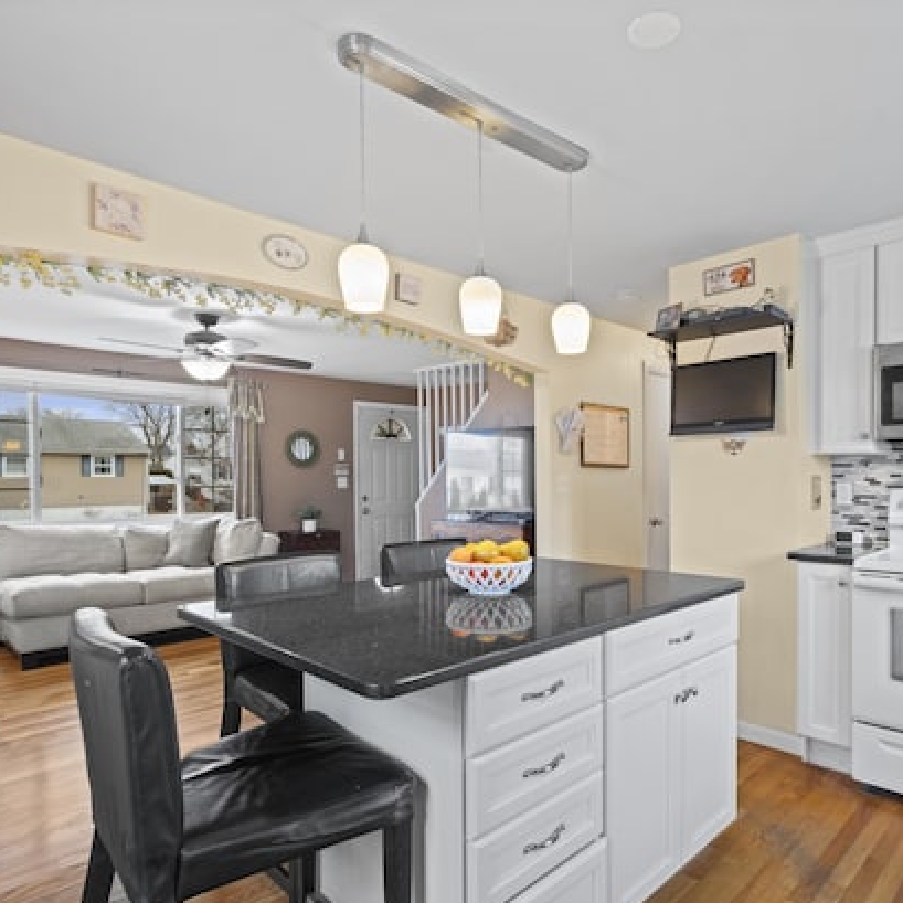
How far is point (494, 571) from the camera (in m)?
1.918
